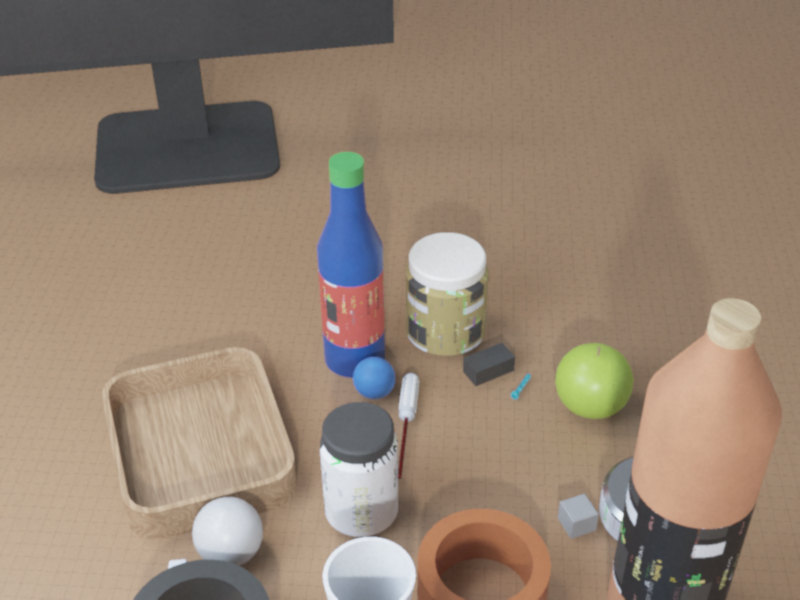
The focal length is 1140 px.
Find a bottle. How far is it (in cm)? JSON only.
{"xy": [698, 465], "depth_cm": 73.6}
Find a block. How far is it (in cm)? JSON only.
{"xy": [488, 364], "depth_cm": 109.1}
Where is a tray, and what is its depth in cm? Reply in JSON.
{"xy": [196, 439], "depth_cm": 104.2}
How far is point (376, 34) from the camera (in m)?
1.346
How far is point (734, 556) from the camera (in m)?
0.813
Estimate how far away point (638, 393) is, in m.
1.087
